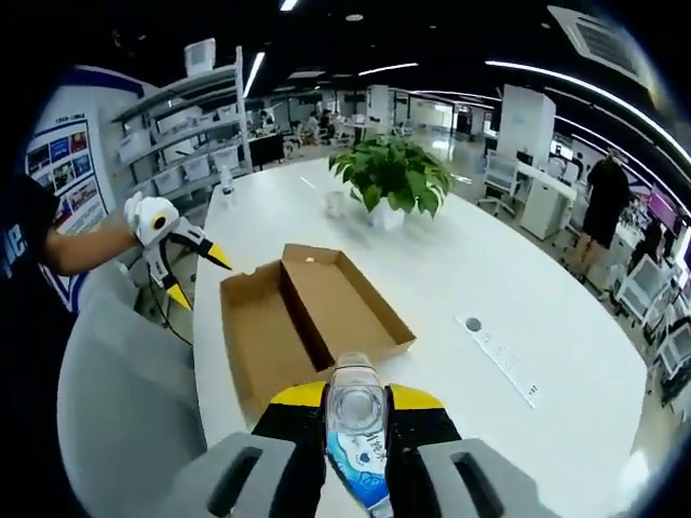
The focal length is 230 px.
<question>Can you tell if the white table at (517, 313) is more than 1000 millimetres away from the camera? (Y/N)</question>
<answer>N</answer>
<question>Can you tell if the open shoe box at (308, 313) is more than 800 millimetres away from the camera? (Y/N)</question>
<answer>N</answer>
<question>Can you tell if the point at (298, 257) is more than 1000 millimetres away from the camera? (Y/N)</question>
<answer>N</answer>
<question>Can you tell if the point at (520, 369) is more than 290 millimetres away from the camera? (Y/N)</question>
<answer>Y</answer>
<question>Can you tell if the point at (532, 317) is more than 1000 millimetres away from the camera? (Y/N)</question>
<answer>N</answer>
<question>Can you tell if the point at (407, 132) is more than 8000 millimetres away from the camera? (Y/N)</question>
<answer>N</answer>
